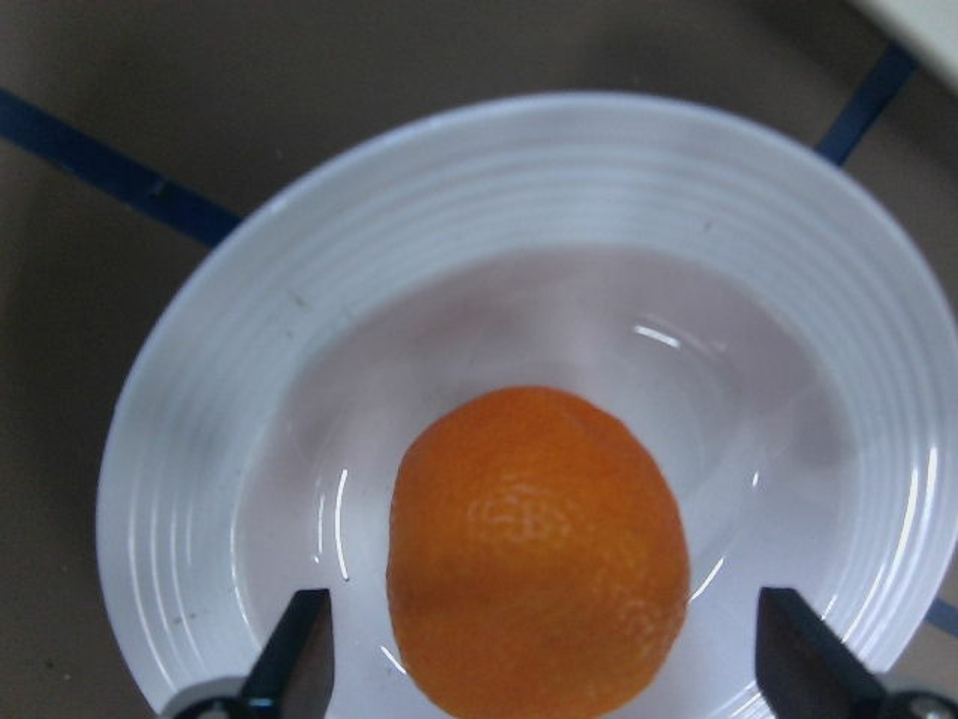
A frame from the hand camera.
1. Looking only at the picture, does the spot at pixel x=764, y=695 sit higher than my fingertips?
No.
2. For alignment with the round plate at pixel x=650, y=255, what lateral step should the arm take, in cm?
From here, 3.2 cm right.
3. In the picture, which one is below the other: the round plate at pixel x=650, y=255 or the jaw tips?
In the picture, the jaw tips are below the round plate at pixel x=650, y=255.
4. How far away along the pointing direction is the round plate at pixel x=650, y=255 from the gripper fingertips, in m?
0.030 m forward.
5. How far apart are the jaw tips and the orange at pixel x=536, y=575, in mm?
I estimate 9 mm.
